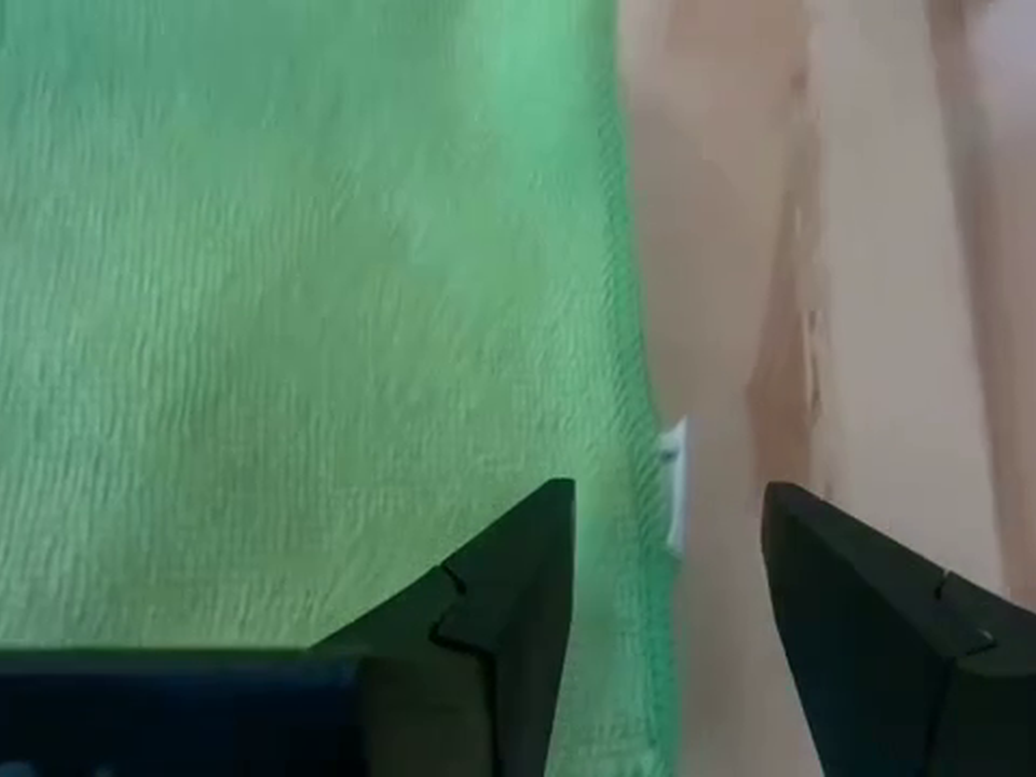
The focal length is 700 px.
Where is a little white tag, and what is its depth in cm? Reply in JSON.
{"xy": [676, 475], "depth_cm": 11.6}
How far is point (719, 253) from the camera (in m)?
0.129
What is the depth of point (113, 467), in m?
0.095
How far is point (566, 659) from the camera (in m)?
0.104
